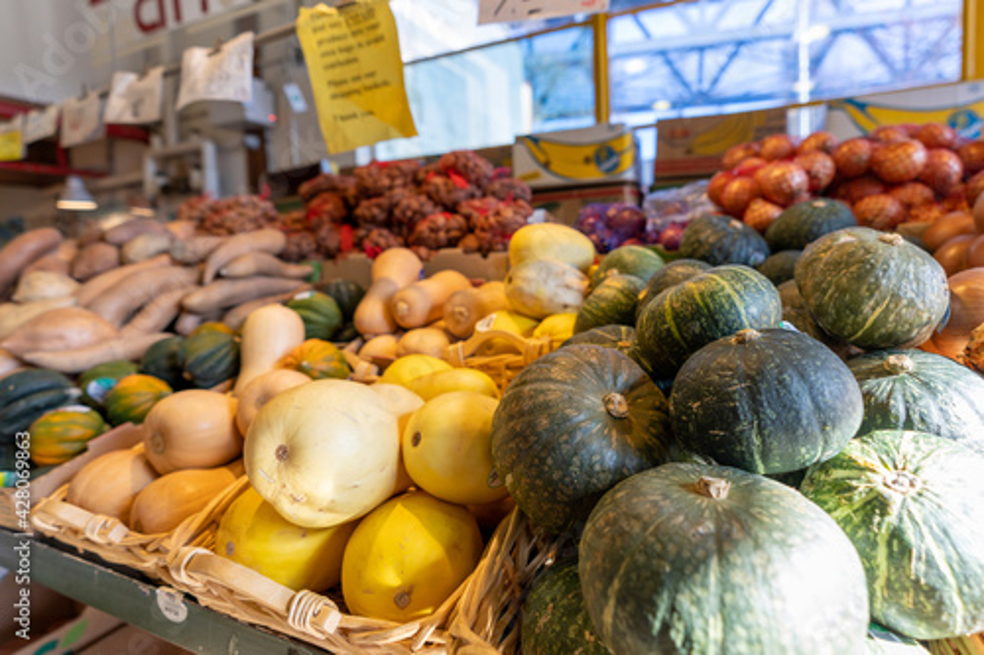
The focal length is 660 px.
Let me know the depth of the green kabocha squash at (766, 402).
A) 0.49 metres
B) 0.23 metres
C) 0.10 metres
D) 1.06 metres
A
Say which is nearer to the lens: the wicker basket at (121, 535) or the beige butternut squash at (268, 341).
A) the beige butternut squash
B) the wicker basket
B
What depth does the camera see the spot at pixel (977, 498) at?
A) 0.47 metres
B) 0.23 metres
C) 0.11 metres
A
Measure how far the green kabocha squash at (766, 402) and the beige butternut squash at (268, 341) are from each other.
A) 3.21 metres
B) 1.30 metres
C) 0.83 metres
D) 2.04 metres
C
